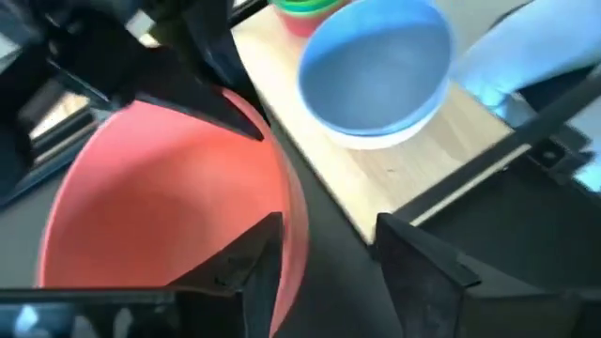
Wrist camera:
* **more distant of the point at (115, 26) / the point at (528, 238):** the point at (528, 238)
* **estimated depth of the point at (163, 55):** 4.7 inches
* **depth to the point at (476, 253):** 12.7 inches
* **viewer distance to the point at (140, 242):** 7.9 inches
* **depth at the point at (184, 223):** 8.2 inches
